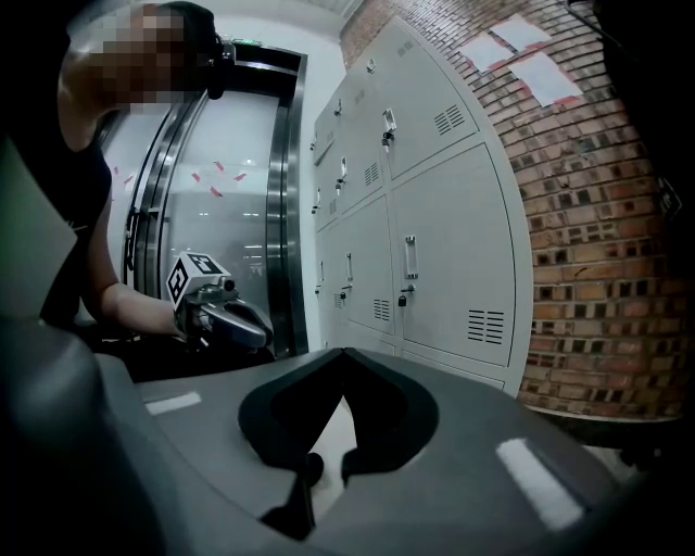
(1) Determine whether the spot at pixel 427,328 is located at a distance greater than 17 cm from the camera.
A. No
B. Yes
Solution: B
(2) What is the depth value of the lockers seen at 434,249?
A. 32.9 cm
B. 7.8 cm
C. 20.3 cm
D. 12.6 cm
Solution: A
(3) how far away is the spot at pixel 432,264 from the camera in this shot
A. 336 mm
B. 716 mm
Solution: A
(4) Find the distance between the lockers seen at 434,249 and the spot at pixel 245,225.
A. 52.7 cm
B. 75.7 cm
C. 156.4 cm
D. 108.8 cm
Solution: D
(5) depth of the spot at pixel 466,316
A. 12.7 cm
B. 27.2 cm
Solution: B
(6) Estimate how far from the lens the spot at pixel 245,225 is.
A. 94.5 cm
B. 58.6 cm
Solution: A
